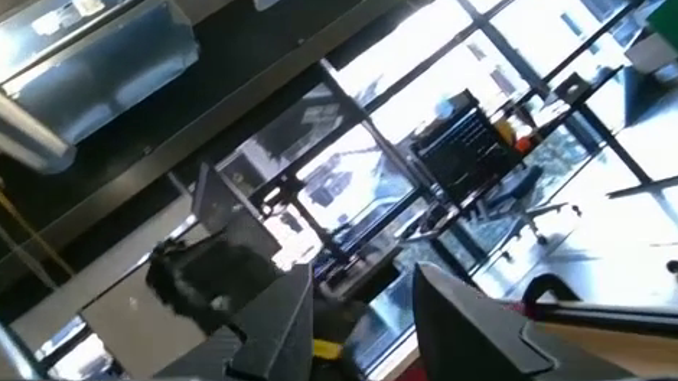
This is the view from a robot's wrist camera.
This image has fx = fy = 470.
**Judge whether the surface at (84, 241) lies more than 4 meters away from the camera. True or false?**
false

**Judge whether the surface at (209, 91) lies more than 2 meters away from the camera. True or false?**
true

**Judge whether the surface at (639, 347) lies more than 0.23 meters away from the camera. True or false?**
true

